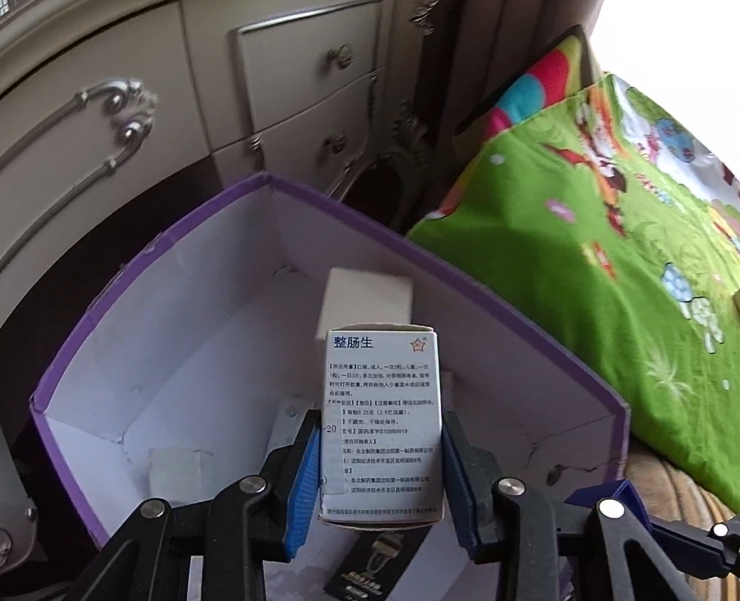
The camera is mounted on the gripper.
**Question:** By how much does the camera's distance to point column 155, row 188 exceed its distance to the plain white carton seen at column 369, row 300?
**Answer:** Just about 4.3 centimetres.

**Question:** camera to point column 190, row 204 distance pls
**Answer:** Approximately 28.8 centimetres.

**Question:** distance from camera to the white medicine carton seen at column 383, row 424?
**Answer:** It's about 10.7 centimetres away.

**Question:** quick check: the open purple box seen at column 160, row 255 or the flat black packet seen at column 372, row 573 closer to cam?
**Answer:** Closer: the flat black packet

**Question:** Measure how far point column 190, row 204 and the green cartoon mat seen at column 583, row 255 are from each other.
**Answer:** They're about 32.4 centimetres apart.

**Question:** Does the green cartoon mat seen at column 583, row 255 fall at a range of less than 42 centimetres from the camera?
**Answer:** yes

**Question:** What's the depth to the cream dresser seen at column 132, row 108?
**Answer:** I'd say 18.2 centimetres.

